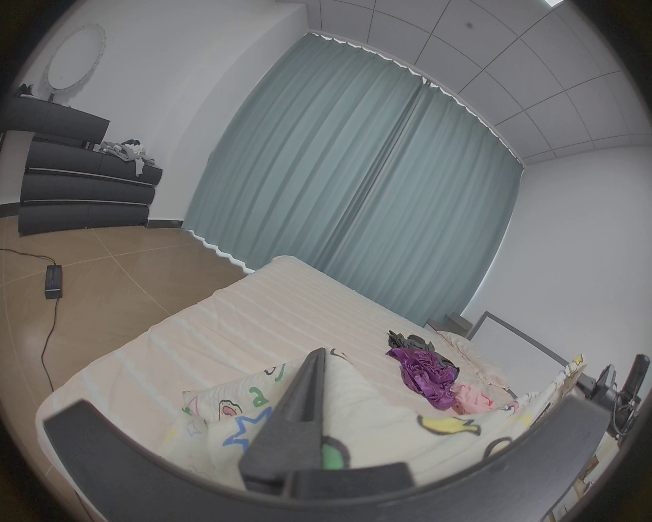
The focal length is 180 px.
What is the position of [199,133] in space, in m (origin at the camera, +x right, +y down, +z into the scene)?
(-1.155, -1.176, 1.182)

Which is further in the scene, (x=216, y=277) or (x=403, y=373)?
(x=216, y=277)

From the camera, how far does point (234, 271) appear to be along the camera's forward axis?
157.7 cm

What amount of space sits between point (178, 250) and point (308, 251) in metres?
1.184

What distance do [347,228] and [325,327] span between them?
3.661 ft

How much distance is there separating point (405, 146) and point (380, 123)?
339 mm

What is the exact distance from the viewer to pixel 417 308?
1694 mm

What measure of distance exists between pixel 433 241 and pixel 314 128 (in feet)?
5.228

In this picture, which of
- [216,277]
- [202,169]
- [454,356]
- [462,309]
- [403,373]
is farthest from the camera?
[462,309]

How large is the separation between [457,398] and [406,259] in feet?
4.296

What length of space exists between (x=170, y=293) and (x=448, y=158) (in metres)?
2.579

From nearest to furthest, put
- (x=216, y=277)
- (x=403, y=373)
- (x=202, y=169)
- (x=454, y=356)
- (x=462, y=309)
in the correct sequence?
(x=403, y=373), (x=454, y=356), (x=216, y=277), (x=202, y=169), (x=462, y=309)

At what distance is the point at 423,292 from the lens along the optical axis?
1664 mm

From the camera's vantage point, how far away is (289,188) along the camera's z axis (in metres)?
1.556

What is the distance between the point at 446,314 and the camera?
1747 millimetres

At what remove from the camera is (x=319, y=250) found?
1.633 m

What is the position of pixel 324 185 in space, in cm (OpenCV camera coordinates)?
(-0.5, -68.6, 153.5)

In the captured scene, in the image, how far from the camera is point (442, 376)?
0.535m

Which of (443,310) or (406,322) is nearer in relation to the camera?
(406,322)

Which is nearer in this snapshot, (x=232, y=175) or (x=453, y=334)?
(x=453, y=334)

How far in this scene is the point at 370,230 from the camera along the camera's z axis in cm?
157.0

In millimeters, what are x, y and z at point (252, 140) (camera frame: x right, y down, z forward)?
(-729, -1203, 1473)

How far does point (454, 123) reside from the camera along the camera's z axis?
134.7 cm
